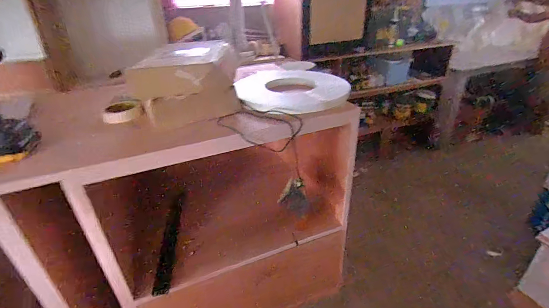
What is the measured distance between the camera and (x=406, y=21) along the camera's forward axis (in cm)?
234.5

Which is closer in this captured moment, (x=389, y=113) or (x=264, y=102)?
(x=264, y=102)

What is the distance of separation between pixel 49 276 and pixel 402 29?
2.643 meters

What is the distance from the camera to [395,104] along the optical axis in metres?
2.443

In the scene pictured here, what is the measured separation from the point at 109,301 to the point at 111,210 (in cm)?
37.9

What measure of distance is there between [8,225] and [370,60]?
2276 mm

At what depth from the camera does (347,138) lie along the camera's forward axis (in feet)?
2.732

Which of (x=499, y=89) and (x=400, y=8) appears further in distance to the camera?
(x=499, y=89)

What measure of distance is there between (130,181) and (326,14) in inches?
76.24

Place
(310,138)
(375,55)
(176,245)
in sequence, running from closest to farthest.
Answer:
(176,245) → (310,138) → (375,55)

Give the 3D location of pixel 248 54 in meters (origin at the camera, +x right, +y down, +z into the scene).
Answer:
(-0.178, -0.681, 2.011)

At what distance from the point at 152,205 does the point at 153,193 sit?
34 millimetres

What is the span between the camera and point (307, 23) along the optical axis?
6.396 ft

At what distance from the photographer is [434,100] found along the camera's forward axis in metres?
2.342

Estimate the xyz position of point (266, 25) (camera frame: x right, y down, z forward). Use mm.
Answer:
(-51, -829, 1888)

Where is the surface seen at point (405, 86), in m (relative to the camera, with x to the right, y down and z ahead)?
(1.056, -0.547, 2.356)

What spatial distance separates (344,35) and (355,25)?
9.6 cm

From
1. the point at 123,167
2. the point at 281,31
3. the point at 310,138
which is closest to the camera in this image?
the point at 123,167

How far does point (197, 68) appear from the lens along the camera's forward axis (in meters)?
0.689

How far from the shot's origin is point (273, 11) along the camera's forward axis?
6.380 feet

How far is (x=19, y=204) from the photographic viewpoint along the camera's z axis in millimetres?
603

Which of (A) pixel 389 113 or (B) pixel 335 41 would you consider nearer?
(B) pixel 335 41

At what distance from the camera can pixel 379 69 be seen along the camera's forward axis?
2307 millimetres
